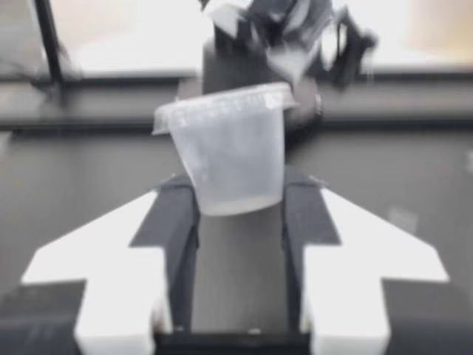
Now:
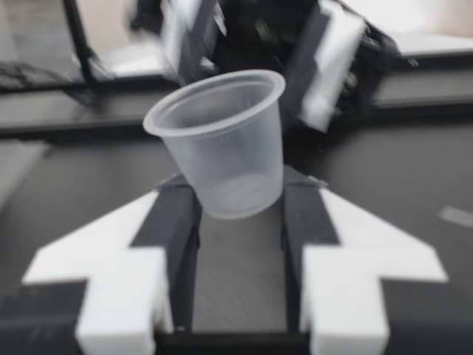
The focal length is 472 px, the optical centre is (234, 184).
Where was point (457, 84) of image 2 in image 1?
[410, 100]
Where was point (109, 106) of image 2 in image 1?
[75, 100]
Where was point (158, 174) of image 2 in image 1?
[125, 171]
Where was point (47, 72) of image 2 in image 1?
[13, 65]
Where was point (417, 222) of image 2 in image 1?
hidden
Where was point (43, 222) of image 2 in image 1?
[9, 213]
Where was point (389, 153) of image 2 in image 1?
[345, 161]
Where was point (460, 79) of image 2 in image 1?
[412, 95]
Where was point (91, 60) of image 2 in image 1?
[59, 55]
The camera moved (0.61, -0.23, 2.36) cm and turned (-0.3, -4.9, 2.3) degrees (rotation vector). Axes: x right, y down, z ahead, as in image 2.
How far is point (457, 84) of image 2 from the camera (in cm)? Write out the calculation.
Same point in image 1: (410, 100)
Lens distortion: small
With the camera's turn undone = (410, 100) rotated by (0.3, 4.9, -2.3) degrees = (454, 86)
Parallax in x = 454 - 457 = -3 px, too small to triangulate
Estimated depth ≈ 63.7 cm
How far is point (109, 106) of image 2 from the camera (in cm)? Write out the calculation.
Same point in image 1: (75, 100)
Lens distortion: small
With the camera's turn undone = (75, 100) rotated by (0.3, 4.9, -2.3) degrees = (115, 105)
Parallax in x = 115 - 109 = 6 px, too small to triangulate
Estimated depth ≈ 74.1 cm
